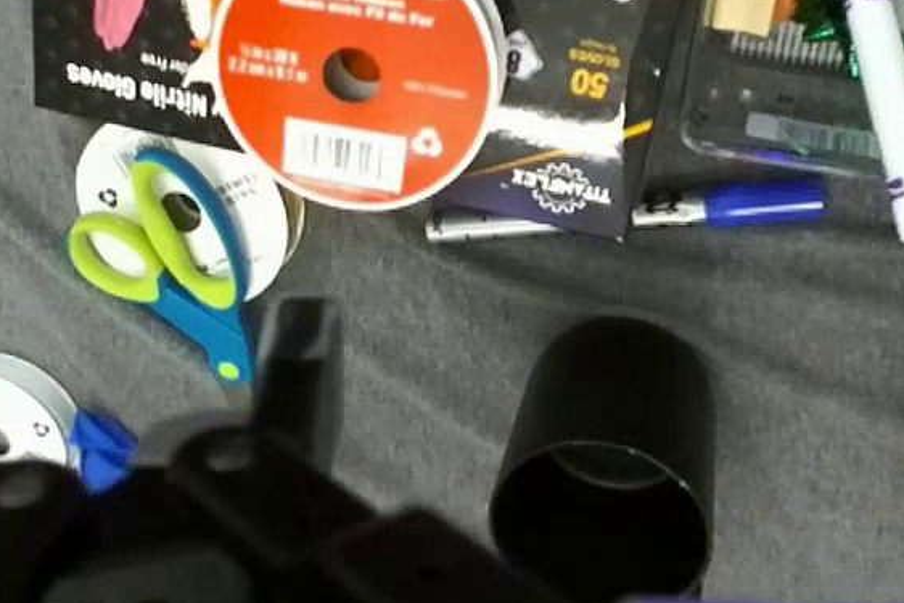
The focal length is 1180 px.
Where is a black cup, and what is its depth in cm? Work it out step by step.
Position in the image: (600, 500)
Edge pixels: (504, 459), (713, 469)
Apparent span = √((713 − 504)² + (469 − 459)²) = 209 px
Actual span ≈ 7.8 cm
Distance = focal length × actual span ÷ apparent span = 1180 × 7.8 ÷ 209 = 44.0 cm
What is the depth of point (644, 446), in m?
0.422
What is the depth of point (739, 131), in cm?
40.6
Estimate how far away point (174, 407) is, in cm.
59.3
